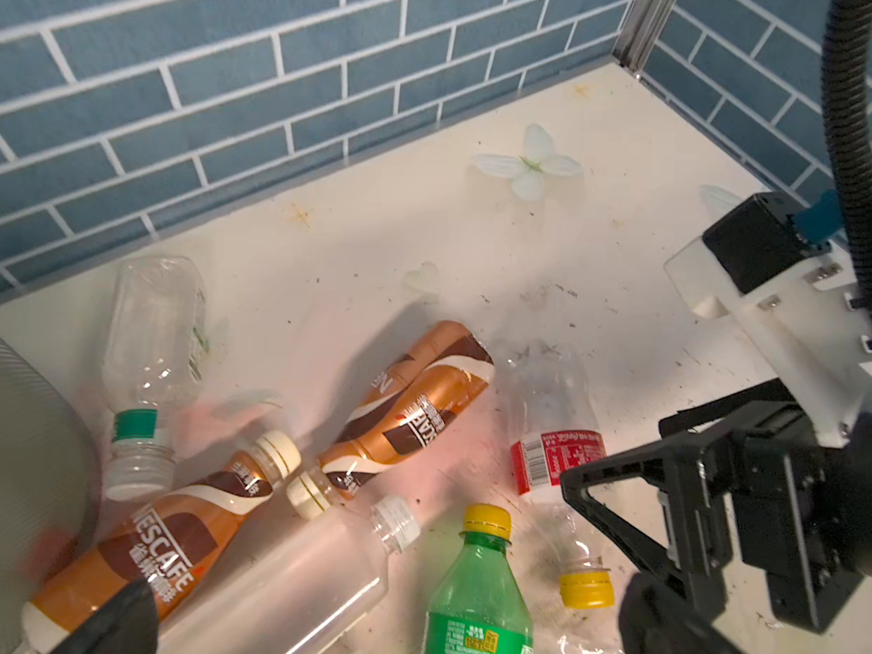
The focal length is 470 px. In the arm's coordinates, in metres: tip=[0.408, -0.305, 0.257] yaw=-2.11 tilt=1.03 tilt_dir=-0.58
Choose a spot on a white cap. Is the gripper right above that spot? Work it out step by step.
White cap: at (392, 514)
Where the gripper would land: (358, 629)
Offset right in the image ≈ 0.020 m
Offset up in the image ≈ 0.056 m
Image right, in the arm's axes = (cos(yaw), sin(yaw)) = (cos(-2.11), sin(-2.11)) = (-0.513, -0.858)
Image up, in the arm's axes = (-sin(yaw), cos(yaw)) = (0.858, -0.513)
Move = offset right × image right + offset up × image up = 0.020 × (-0.513, -0.858) + 0.056 × (0.858, -0.513) = (0.038, -0.046) m
Goal = tip + move = (0.408, -0.305) + (0.038, -0.046) = (0.446, -0.351) m
Distance to move = √(0.038² + (-0.046)²) = 0.060 m
Lined up (within 0.02 m)? 0.060 ≥ 0.02, so no
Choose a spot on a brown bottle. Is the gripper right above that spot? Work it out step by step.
Brown bottle: at (162, 549)
Where the gripper would land: (358, 629)
Offset right in the image ≈ -0.113 m
Offset up in the image ≈ 0.036 m
Image right, in the arm's axes = (cos(yaw), sin(yaw)) = (cos(-2.11), sin(-2.11)) = (-0.513, -0.858)
Image up, in the arm's axes = (-sin(yaw), cos(yaw)) = (0.858, -0.513)
Move = offset right × image right + offset up × image up = -0.113 × (-0.513, -0.858) + 0.036 × (0.858, -0.513) = (0.089, 0.078) m
Goal = tip + move = (0.408, -0.305) + (0.089, 0.078) = (0.497, -0.227) m
Distance to move = √(0.089² + 0.078²) = 0.118 m
Lined up (within 0.02 m)? 0.118 ≥ 0.02, so no
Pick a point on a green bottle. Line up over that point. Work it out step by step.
Green bottle: at (477, 637)
Where the gripper would land: (358, 629)
Offset right in the image ≈ 0.063 m
Offset up in the image ≈ -0.006 m
Image right, in the arm's axes = (cos(yaw), sin(yaw)) = (cos(-2.11), sin(-2.11)) = (-0.513, -0.858)
Image up, in the arm's axes = (-sin(yaw), cos(yaw)) = (0.858, -0.513)
Move = offset right × image right + offset up × image up = 0.063 × (-0.513, -0.858) + (-0.006) × (0.858, -0.513) = (-0.037, -0.051) m
Goal = tip + move = (0.408, -0.305) + (-0.037, -0.051) = (0.371, -0.356) m
Distance to move = √((-0.037)² + (-0.051)²) = 0.063 m
Lined up before the move (within 0.02 m)? 0.063 ≥ 0.02, so no
